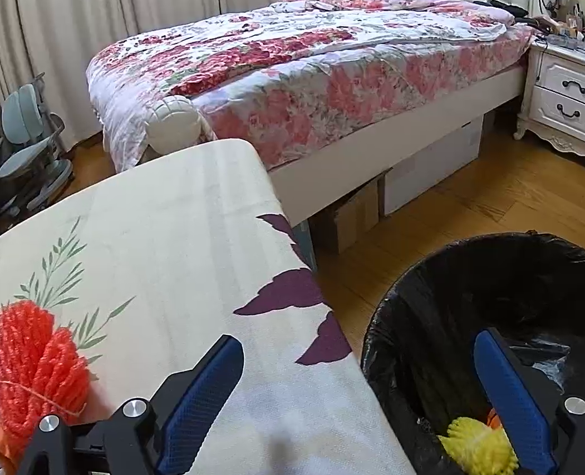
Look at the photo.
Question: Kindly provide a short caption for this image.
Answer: Gripper at work in a bedroom

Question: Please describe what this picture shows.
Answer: A gripper is positioned over a pale table with a leaf pattern and a crumpled red item, beside a black-lined bin, with a floral-covered bed in the background.

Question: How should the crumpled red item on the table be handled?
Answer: It should be grasped gently yet securely, as it appears soft and easily deformed.

Question: What's the range from the camera to the bed seen at 331,63? I need it in inches. No need to be exact.
Answer: 26 inches

